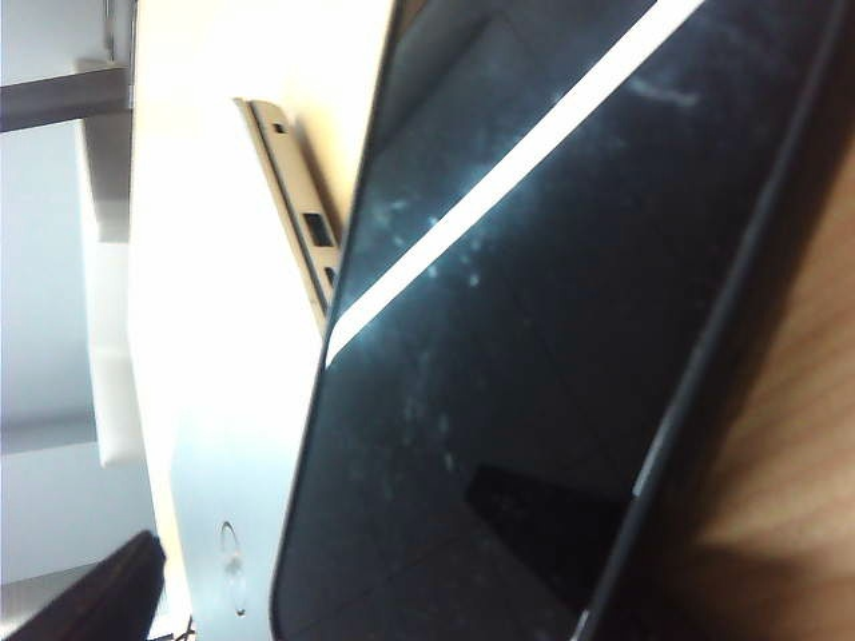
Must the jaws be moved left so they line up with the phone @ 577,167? nope
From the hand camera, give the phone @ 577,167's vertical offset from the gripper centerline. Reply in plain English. 5.8 cm up in the wrist view.
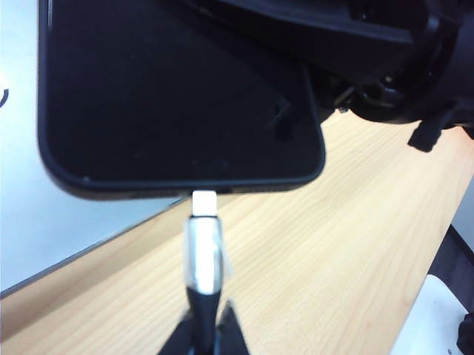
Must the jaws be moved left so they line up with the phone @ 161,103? yep
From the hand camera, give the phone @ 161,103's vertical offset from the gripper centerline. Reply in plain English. 5.4 cm up in the wrist view.
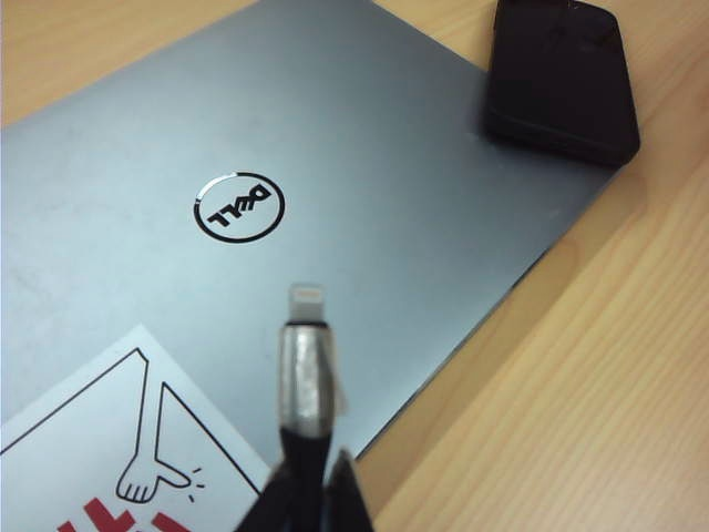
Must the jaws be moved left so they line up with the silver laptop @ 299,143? yep
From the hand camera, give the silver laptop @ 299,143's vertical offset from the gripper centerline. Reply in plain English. 1.2 cm up in the wrist view.
